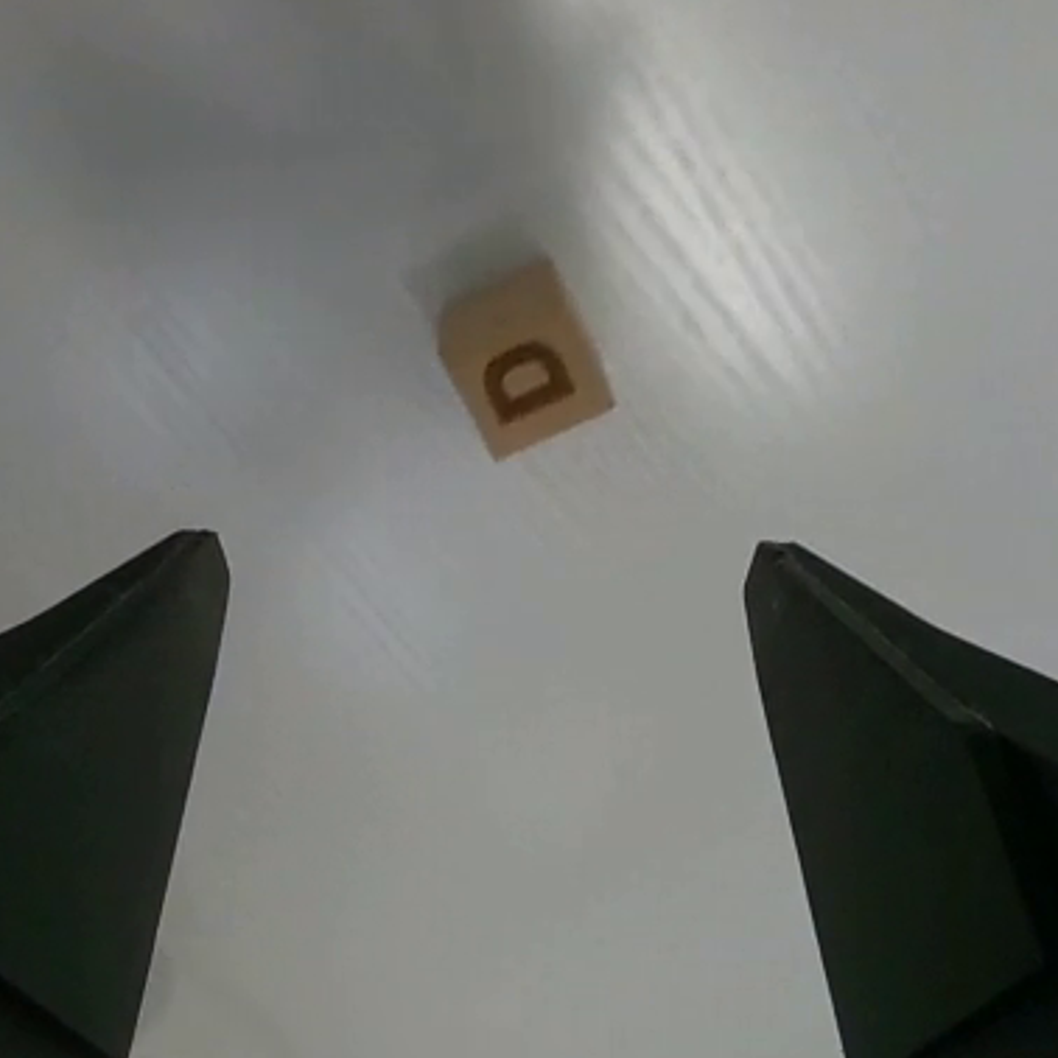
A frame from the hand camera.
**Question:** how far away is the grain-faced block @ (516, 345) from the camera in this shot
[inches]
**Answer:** 9.3 inches, roughly.

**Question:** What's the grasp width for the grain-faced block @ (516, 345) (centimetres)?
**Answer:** Close to 3.0 centimetres.

